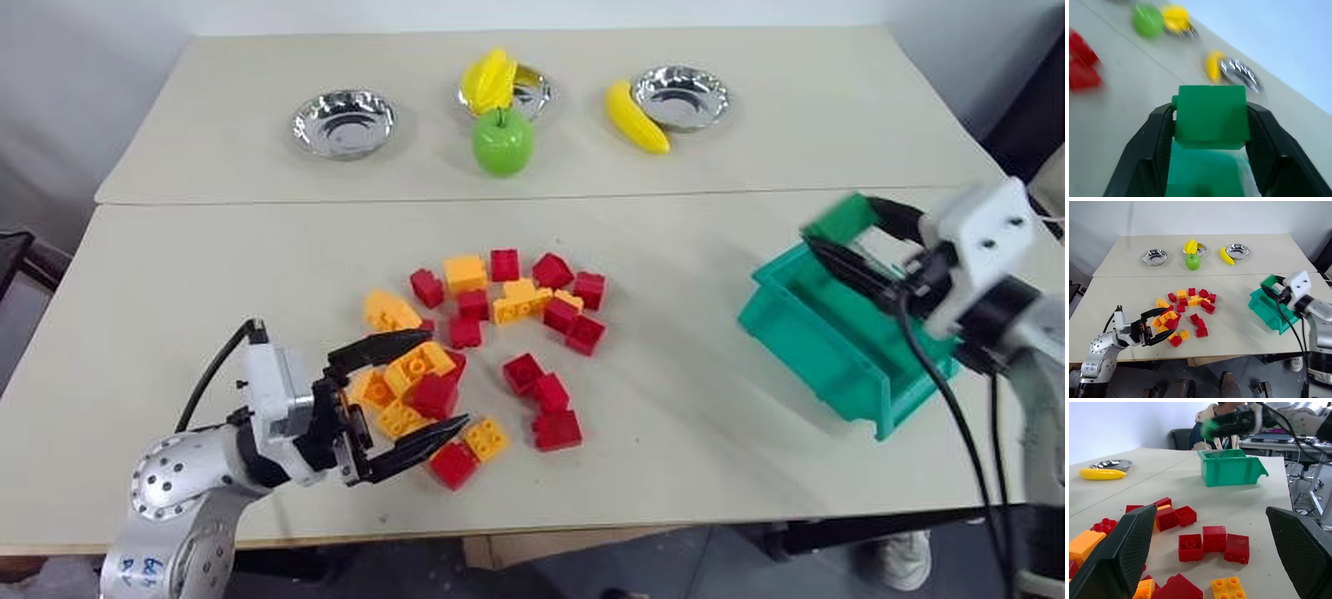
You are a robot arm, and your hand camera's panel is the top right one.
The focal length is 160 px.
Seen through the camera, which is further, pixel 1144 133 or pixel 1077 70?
pixel 1077 70

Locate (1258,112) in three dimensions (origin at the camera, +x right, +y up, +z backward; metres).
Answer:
(0.029, -0.007, -0.078)

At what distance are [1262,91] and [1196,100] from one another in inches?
18.17

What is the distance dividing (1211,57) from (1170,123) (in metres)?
0.42

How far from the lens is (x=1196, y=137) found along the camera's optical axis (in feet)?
0.28

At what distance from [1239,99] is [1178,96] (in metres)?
0.04

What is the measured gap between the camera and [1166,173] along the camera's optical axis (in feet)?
0.24

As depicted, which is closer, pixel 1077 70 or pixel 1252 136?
pixel 1252 136

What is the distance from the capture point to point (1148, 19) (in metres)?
0.40

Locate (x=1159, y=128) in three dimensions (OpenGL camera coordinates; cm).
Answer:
(-1.6, -1.3, -6.8)

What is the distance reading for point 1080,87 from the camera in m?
0.24

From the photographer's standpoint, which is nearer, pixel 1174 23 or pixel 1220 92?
pixel 1220 92

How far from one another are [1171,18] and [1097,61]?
28.0 centimetres

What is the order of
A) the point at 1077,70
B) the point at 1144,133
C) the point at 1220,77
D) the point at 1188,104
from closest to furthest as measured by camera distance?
the point at 1144,133 → the point at 1188,104 → the point at 1077,70 → the point at 1220,77

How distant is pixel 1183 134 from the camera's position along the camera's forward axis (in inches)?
3.36

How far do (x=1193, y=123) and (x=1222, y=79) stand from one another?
0.38m

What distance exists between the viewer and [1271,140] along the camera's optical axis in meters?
0.06

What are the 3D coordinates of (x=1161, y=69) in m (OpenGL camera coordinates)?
(-0.087, 0.070, -0.385)

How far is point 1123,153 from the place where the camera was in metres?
0.06

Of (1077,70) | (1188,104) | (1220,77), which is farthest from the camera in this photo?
(1220,77)

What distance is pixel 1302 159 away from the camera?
2.38 inches

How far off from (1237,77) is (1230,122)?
429mm

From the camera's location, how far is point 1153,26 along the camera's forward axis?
407 millimetres
